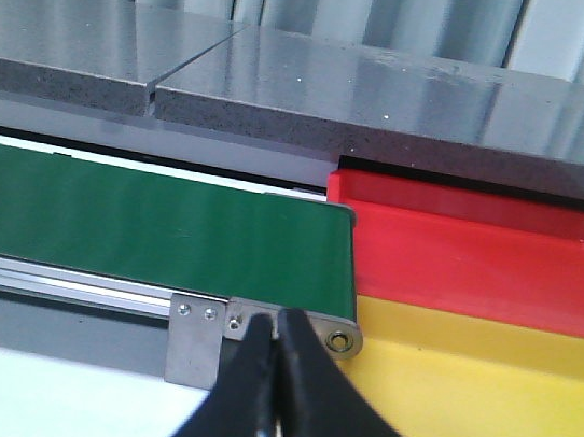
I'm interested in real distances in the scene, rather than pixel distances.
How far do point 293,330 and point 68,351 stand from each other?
0.293 meters

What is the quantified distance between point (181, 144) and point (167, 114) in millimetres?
43

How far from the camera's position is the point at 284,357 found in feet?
0.302

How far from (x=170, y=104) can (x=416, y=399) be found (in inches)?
15.80

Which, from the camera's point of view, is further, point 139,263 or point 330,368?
point 139,263

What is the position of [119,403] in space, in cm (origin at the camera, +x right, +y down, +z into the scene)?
(-10.3, 11.0, 31.8)

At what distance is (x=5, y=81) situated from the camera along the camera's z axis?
1.938 ft

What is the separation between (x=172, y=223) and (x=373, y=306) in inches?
6.36

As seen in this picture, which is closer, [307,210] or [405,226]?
[307,210]

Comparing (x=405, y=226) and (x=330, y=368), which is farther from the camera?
(x=405, y=226)

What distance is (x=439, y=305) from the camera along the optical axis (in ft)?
1.334

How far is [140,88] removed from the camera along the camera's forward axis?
58.2 centimetres

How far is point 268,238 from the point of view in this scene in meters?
0.382

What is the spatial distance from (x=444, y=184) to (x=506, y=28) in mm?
729

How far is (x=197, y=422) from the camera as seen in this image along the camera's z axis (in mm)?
74

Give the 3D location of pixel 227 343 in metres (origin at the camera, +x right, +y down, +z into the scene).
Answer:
(-0.039, 0.076, 0.323)

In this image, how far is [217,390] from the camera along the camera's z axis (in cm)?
8.2

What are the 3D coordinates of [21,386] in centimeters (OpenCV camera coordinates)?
(-16.1, 10.0, 31.6)

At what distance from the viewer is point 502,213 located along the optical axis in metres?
0.612

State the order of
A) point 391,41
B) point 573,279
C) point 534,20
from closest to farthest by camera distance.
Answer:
point 573,279 → point 534,20 → point 391,41

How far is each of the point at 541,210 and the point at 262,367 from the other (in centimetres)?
59.1

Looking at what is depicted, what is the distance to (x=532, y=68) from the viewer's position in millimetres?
1174

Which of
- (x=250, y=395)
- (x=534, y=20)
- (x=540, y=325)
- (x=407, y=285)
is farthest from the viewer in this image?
(x=534, y=20)
